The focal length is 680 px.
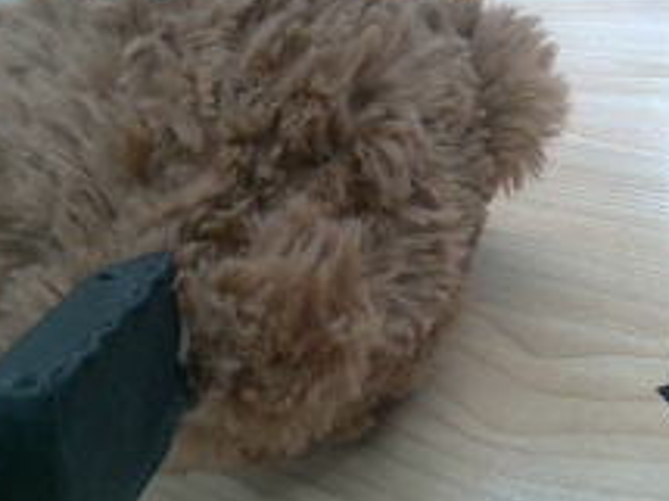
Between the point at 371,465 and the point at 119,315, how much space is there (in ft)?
0.328

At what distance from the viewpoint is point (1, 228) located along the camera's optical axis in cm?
11.5

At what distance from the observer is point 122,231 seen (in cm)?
11.2

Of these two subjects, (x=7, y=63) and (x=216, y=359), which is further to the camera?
(x=7, y=63)

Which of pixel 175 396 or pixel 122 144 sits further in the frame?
pixel 122 144

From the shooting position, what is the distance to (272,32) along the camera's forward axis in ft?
0.382

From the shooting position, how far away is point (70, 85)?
11.8cm

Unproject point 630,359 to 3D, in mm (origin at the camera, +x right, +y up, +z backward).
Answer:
(75, -27, -166)

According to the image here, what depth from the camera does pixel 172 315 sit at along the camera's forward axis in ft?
0.290

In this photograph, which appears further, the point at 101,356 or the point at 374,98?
the point at 374,98

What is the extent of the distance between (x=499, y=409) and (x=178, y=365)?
0.321 ft

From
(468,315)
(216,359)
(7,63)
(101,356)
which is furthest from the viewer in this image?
(468,315)

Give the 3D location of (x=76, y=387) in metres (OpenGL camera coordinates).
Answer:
(-0.024, -0.013, -0.064)

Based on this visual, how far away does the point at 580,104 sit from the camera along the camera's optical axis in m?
0.261

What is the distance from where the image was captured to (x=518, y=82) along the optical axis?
0.157 m

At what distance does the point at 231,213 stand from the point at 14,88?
0.044 m

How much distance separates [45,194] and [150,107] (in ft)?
0.077

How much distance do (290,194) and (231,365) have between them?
0.106 feet

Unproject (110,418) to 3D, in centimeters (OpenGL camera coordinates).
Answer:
(-2.3, -1.7, -7.1)

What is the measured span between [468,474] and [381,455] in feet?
0.069

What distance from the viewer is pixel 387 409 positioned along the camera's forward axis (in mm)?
169

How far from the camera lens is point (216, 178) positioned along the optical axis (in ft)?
0.376

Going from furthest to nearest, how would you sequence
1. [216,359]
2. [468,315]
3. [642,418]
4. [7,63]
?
[468,315] → [642,418] → [7,63] → [216,359]
